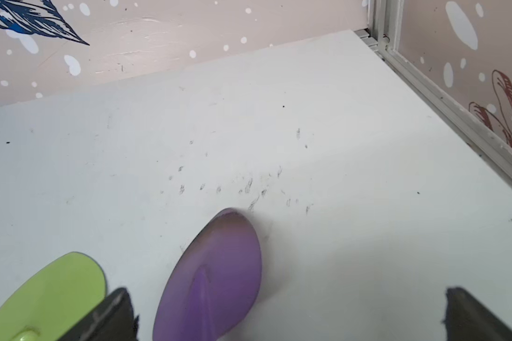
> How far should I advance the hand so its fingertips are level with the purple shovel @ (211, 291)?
That'd be 5.6cm.
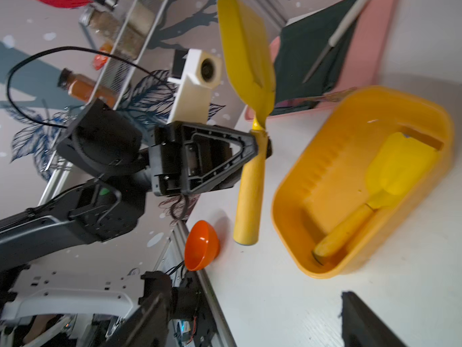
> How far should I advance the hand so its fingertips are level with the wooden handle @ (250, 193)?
That'd be 10.3cm.
